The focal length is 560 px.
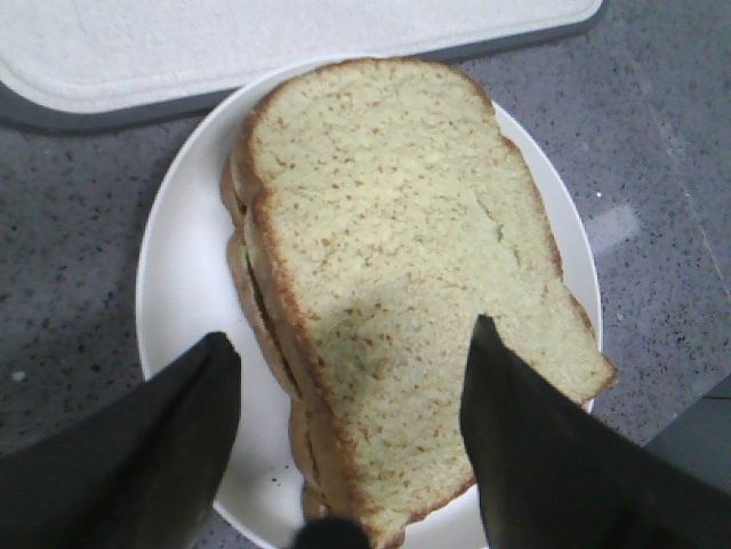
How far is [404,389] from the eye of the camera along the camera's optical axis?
0.173m

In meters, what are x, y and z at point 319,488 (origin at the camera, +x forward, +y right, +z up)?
(0.176, -0.015, -0.075)

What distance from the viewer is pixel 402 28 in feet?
0.797

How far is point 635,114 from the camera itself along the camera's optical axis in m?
0.309

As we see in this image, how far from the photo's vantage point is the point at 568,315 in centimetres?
20.7

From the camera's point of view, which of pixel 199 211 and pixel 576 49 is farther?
pixel 576 49

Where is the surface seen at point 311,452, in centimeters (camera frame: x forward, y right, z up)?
(17.7, -1.7, -6.4)

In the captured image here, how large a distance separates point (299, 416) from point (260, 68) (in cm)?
12.6

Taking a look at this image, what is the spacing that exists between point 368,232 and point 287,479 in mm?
87

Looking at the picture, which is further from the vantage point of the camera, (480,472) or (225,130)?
(225,130)

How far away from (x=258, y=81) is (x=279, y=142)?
3.3 centimetres

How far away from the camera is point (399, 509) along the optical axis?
0.539 feet

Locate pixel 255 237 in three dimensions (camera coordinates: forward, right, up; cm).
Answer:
(16.9, -3.3, 0.4)

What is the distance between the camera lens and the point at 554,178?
0.244 meters

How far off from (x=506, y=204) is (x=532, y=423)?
0.416ft

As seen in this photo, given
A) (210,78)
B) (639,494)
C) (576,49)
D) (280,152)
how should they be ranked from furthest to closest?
(576,49), (210,78), (280,152), (639,494)

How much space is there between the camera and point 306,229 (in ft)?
0.556

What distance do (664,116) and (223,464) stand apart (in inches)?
12.24

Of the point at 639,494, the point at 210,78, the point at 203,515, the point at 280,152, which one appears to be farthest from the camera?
the point at 210,78

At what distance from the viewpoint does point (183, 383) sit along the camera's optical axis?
90mm

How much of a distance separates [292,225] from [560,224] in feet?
0.435

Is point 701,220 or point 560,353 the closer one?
point 560,353

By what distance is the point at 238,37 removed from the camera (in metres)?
0.209
